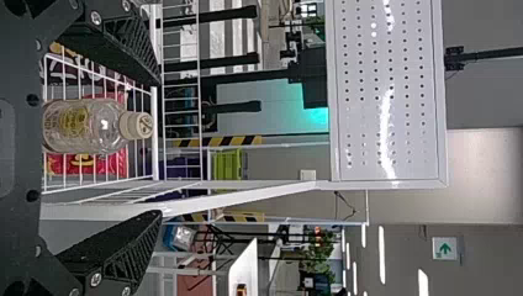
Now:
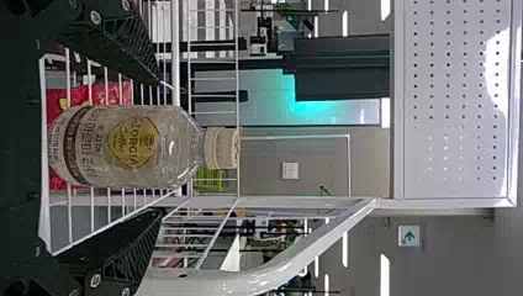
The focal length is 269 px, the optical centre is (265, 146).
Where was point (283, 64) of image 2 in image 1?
[287, 74]
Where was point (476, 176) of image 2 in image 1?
[408, 160]
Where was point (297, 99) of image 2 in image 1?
[305, 106]
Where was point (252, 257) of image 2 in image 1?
[286, 270]
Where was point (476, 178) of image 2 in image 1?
[408, 161]
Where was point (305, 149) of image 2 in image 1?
[322, 156]
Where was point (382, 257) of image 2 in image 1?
[420, 272]
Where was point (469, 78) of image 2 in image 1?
[395, 72]
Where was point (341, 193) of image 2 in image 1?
[360, 199]
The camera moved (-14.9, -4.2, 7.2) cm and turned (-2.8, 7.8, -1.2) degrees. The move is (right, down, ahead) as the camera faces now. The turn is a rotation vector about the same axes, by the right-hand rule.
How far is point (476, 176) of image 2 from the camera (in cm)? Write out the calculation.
Same point in image 1: (408, 160)
Lens distortion: small
With the camera's turn undone = (408, 160) rotated by (2.8, -7.8, 1.2) degrees = (364, 149)
Shift in x = 364 - 476 = -112 px
Pixels from centre = 364 - 265 = 99 px
Depth = (focal length * move right - pixels from centre * move ahead) / shift = (269 * (-14.9) - 99 * 7.2) / (-112) = (-4008.1 - 712.8) / (-112) = -4720.9 / (-112) = 42.2 cm
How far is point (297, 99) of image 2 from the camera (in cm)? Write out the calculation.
Same point in image 1: (305, 106)
Lens distortion: small
With the camera's turn undone = (305, 106) rotated by (2.8, -7.8, 1.2) degrees = (269, 93)
Shift in x = 269 - 297 = -28 px
Pixels from centre = 269 - 265 = 4 px
Depth = (focal length * move right - pixels from centre * move ahead) / shift = (269 * (-14.9) - 4 * 7.2) / (-28) = (-4008.1 - 28.8) / (-28) = -4036.9 / (-28) = 144.2 cm
